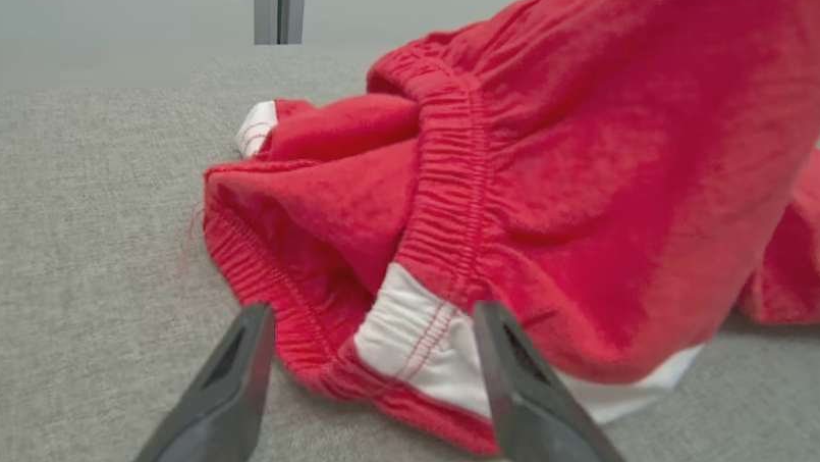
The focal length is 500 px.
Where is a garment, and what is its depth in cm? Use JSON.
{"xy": [560, 163], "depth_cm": 12.5}
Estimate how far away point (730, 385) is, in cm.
16.8
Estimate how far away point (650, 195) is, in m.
0.117
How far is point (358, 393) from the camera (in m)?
0.121
